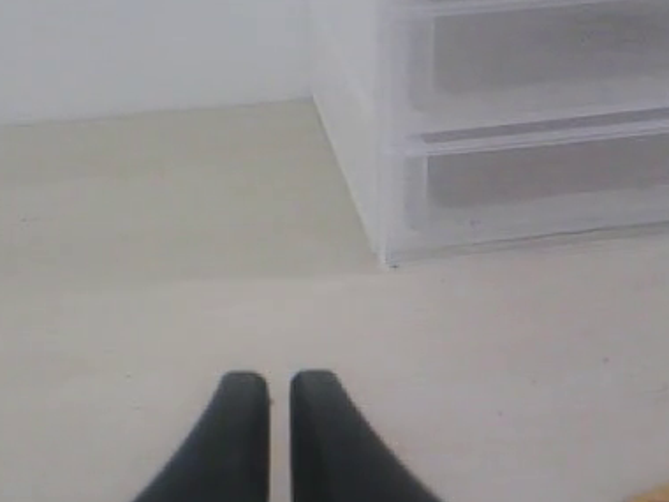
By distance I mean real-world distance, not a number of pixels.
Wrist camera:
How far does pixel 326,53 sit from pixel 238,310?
~21.5 centimetres

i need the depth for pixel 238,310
~45.9 centimetres

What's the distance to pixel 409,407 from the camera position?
~39.7 centimetres

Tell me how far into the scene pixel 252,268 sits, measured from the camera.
~49.2 centimetres

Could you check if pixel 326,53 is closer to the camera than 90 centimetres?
yes

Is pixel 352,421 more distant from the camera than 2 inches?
yes

